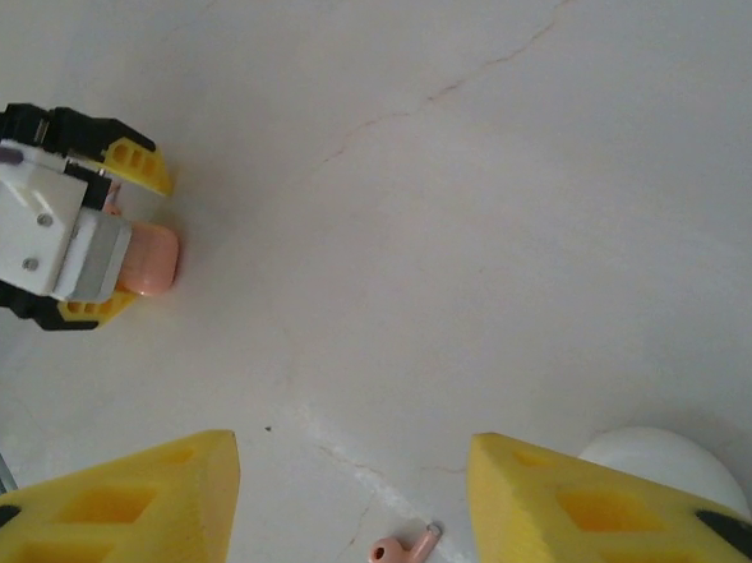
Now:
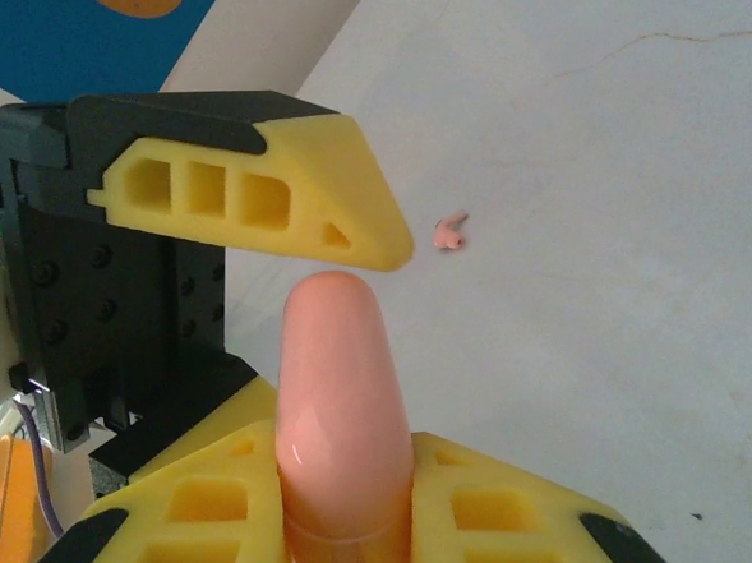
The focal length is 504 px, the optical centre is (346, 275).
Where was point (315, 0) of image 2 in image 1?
out of view
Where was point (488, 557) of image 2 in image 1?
on the gripper
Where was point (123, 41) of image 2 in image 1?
out of view
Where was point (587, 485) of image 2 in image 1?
[210, 421]
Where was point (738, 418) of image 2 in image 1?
[287, 346]
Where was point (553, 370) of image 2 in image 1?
[185, 328]
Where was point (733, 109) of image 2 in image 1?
[281, 68]
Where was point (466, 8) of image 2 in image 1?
out of view
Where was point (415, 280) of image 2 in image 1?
hidden
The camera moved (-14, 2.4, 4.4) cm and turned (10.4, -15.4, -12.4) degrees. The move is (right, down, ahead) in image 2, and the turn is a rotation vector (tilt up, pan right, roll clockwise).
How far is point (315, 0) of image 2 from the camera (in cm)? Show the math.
In image 1: out of view, so can't triangulate
Depth ≈ 66.9 cm
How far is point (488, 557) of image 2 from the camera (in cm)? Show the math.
In image 1: it moves with the camera, so can't triangulate
Depth ≈ 5.7 cm
